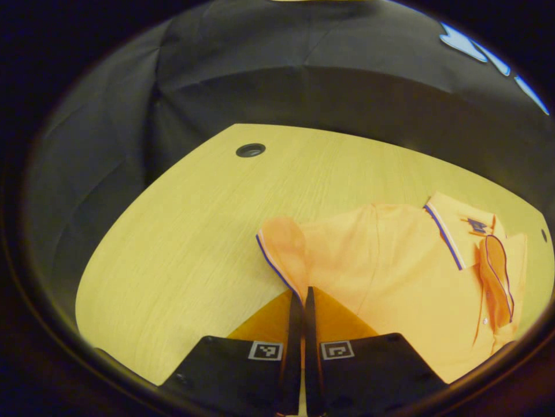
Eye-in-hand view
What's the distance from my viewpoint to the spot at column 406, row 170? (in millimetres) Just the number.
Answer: 269
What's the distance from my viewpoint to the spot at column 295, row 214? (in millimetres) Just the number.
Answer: 213
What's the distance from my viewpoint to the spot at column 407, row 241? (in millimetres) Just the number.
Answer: 165
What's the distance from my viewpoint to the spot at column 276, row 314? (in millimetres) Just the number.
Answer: 100
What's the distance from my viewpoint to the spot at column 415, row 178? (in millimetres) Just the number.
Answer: 251
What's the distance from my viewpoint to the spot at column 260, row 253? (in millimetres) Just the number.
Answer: 178
